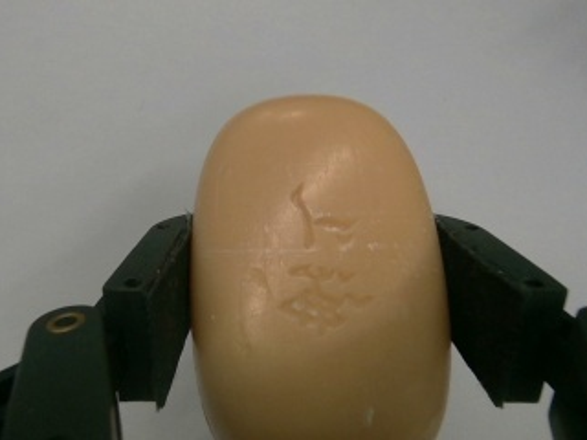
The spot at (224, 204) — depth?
8.1 centimetres
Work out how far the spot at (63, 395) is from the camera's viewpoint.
4.9 centimetres
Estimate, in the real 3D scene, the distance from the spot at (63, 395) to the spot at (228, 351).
2.9 centimetres
